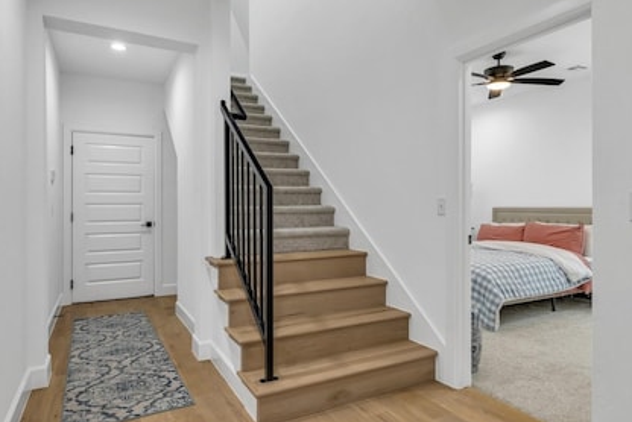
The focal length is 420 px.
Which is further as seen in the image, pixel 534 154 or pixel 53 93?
pixel 534 154

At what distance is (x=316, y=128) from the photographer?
3.85m

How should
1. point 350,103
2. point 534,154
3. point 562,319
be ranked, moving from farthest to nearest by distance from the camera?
point 534,154 → point 562,319 → point 350,103

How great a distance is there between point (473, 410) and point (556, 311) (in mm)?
2570

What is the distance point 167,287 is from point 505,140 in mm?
5152

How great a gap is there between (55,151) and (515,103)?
5890mm

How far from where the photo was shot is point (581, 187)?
17.4ft

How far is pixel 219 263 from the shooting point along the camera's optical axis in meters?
2.69

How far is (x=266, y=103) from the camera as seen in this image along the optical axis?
4850 millimetres

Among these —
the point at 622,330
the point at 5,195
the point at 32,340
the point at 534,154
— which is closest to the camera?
the point at 622,330

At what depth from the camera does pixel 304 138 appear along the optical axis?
405cm

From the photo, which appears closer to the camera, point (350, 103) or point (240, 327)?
point (240, 327)

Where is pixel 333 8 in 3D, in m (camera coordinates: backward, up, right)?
(-3.60, 1.75, 0.15)

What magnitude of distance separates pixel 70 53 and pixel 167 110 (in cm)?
108

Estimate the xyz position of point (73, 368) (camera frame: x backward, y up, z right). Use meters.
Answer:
(-2.75, -1.05, -1.63)

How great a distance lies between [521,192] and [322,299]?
14.6ft

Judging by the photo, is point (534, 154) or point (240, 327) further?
point (534, 154)

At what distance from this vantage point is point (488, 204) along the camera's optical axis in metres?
6.45

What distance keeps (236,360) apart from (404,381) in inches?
39.5

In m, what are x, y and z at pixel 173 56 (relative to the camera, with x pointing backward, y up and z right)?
(-4.06, 1.51, -1.40)

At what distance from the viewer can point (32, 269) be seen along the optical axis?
2.45 m

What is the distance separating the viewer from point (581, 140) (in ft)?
17.4

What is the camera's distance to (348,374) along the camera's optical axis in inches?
89.2
